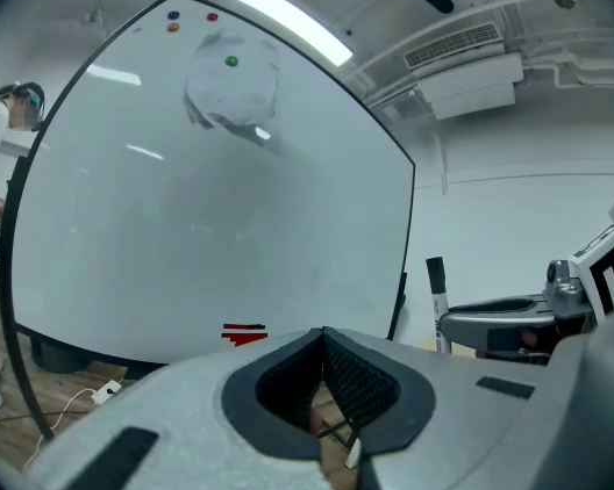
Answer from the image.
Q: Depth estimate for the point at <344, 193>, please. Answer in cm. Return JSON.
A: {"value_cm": 50}
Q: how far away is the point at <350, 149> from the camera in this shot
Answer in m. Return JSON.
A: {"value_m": 0.51}
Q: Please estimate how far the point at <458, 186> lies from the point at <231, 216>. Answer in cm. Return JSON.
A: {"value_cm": 189}
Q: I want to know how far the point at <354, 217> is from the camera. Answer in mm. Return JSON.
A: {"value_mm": 528}
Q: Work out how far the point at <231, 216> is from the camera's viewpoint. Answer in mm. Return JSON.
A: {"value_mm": 334}
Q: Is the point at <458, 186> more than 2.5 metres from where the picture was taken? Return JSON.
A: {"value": false}
